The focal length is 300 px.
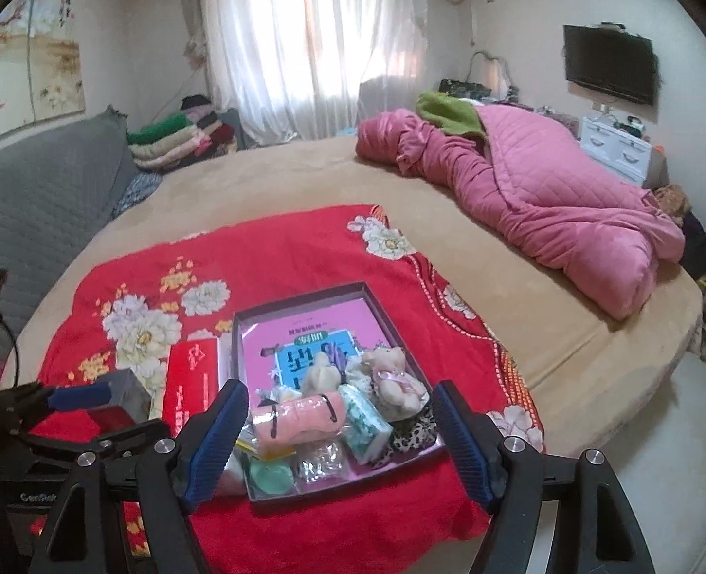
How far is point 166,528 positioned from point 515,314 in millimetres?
528

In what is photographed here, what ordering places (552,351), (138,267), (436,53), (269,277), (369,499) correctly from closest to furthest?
(369,499), (552,351), (269,277), (138,267), (436,53)

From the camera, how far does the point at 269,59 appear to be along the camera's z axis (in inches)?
80.00

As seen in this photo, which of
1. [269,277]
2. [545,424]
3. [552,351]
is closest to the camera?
[545,424]

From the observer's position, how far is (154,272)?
2.039ft

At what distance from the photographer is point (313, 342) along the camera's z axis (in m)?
0.437

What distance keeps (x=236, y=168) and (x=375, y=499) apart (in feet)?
4.911

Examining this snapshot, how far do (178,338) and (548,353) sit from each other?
60.7cm

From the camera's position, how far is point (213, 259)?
2.101 ft

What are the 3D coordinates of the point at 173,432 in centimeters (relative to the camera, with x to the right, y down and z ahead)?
(-17.6, 14.1, 23.3)

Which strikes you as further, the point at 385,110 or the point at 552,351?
the point at 385,110

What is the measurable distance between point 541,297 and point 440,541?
1.466ft

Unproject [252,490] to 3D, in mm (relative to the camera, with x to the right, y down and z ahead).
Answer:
(-100, 202, 239)

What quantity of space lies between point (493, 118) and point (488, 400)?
0.996m

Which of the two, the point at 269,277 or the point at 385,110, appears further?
the point at 385,110

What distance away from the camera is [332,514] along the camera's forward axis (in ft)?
0.787

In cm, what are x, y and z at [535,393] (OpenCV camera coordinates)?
(24.9, 13.9, 33.4)

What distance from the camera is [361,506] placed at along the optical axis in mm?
247

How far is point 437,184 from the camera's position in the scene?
0.968 meters

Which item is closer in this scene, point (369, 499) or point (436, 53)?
point (369, 499)

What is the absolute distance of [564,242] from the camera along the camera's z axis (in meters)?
0.493

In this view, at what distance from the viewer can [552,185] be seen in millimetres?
602

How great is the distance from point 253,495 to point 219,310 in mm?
351
